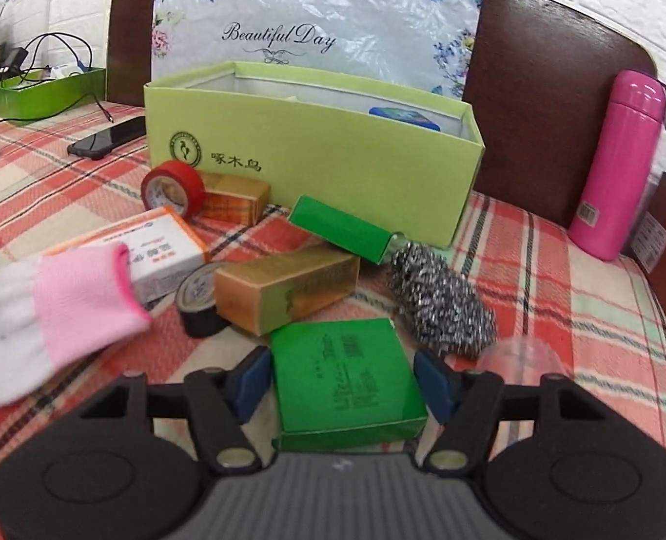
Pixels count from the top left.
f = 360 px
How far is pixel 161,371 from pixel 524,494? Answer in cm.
15.9
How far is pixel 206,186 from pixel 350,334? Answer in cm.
16.6
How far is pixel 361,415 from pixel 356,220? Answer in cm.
11.5
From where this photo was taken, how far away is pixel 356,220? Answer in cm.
20.5
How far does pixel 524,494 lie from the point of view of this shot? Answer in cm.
4.3
